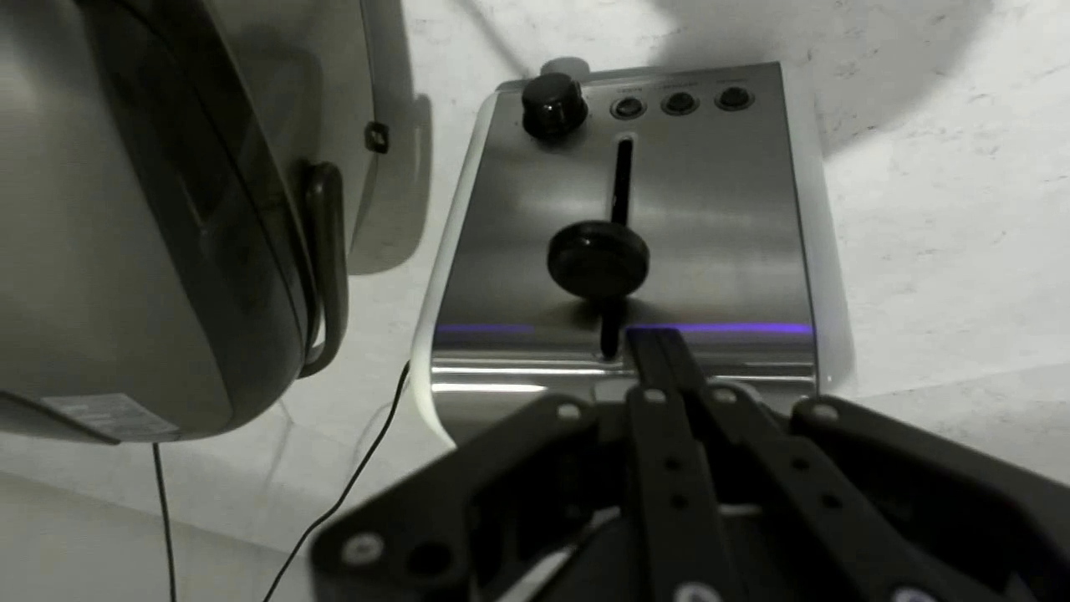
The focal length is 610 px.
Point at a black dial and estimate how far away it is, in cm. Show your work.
Position in the image: (552, 104)
Edges: (553, 73), (555, 140)
Size in the image = sqrt((555 - 553)^2 + (140 - 73)^2) = 67 px
Physical size: about 2.9 cm
Distance from the camera = focal length * physical size / size in the image = 610 * 2.9 / 67 = 26.4 cm
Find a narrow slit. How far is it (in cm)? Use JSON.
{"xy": [621, 181], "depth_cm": 25.1}
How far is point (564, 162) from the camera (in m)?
0.256
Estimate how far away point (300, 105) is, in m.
0.215
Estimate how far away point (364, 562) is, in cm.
8.3
